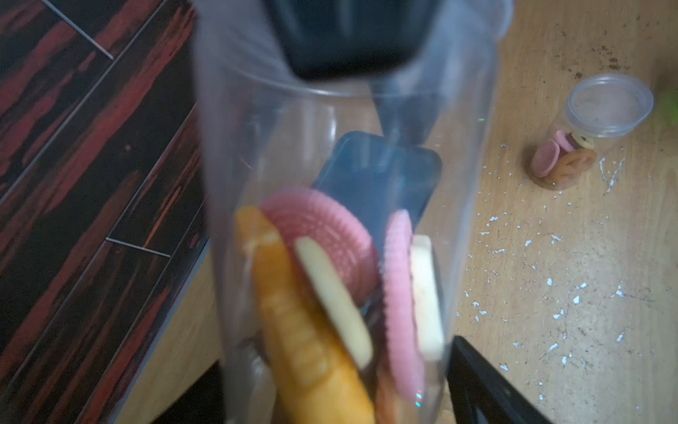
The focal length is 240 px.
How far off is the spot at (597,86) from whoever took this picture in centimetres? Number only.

24.7

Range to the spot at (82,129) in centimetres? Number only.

33.3

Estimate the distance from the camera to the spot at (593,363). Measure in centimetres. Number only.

25.6

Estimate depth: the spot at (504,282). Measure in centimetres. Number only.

31.1

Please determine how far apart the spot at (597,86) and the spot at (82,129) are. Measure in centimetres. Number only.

63.8

